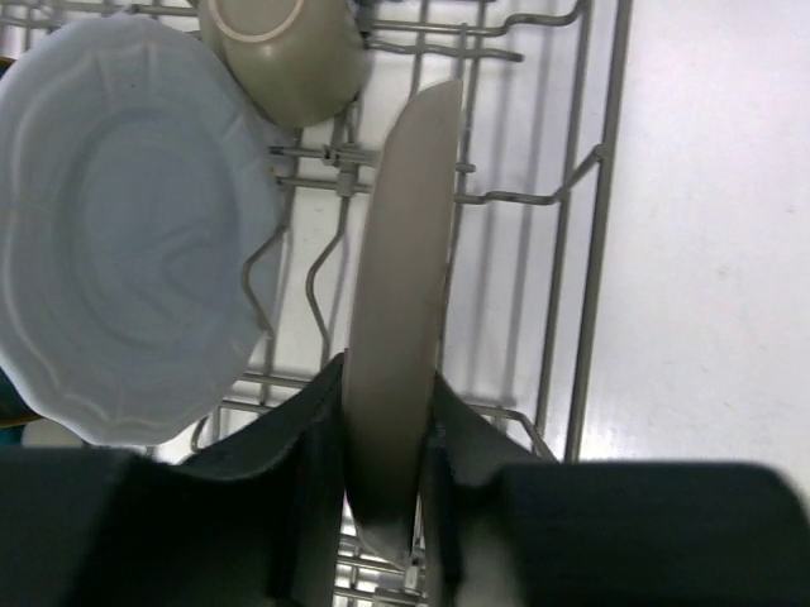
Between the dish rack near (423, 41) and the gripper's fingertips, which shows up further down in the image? the gripper's fingertips
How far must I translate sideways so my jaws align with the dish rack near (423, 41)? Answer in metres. 0.014 to the right
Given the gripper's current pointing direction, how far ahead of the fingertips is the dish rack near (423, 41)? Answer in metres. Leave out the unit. 0.178
